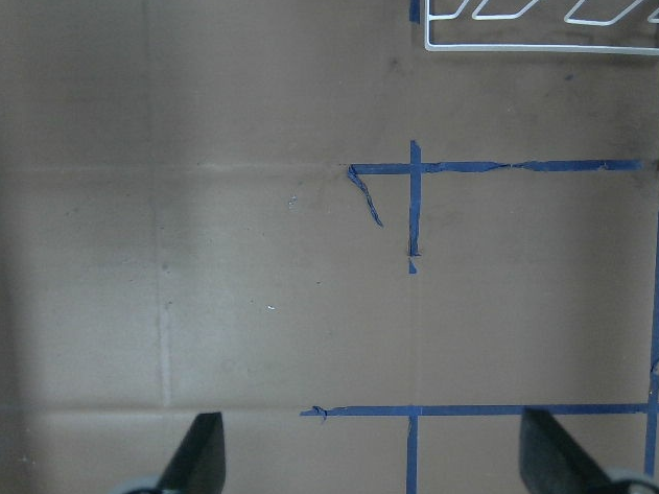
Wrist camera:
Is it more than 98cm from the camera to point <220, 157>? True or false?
false
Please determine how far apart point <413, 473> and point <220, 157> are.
37cm
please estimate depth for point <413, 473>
49cm
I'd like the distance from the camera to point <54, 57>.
46cm
